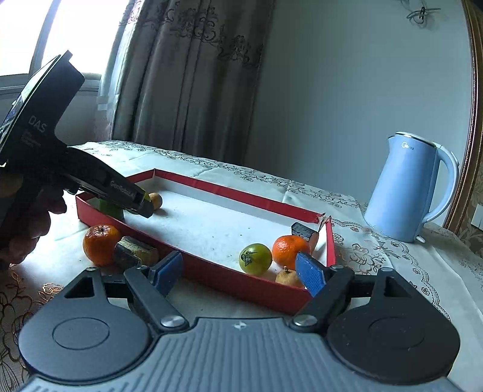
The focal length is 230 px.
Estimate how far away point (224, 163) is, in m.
0.680
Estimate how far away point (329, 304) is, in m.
0.064
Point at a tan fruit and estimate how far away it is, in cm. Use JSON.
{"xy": [287, 276], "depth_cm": 19.8}
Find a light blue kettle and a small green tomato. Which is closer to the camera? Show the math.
Light blue kettle: at (398, 211), depth ≈ 39.1 cm
Small green tomato: at (255, 257), depth ≈ 21.4 cm
Depths: 21.4 < 39.1
Closer to the camera: small green tomato
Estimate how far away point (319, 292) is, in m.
0.072
